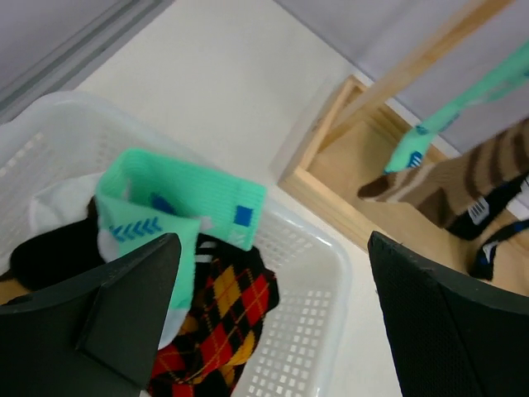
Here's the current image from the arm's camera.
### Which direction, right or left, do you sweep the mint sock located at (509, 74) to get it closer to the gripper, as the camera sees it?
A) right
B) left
B)

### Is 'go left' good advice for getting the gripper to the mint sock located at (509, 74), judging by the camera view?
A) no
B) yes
A)

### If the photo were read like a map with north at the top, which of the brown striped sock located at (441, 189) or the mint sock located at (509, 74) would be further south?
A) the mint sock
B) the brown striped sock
B)

